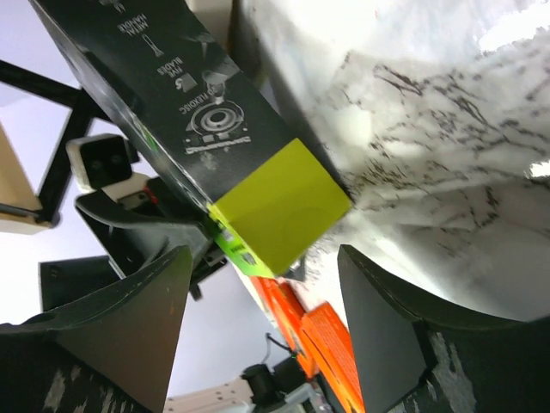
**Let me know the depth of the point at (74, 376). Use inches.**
2.5in

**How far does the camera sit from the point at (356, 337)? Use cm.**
11.6cm

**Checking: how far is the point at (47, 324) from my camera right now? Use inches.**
2.6in

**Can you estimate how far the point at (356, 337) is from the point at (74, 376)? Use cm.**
8.6cm

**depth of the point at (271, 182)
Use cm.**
15.8cm

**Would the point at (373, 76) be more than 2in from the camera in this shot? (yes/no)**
yes

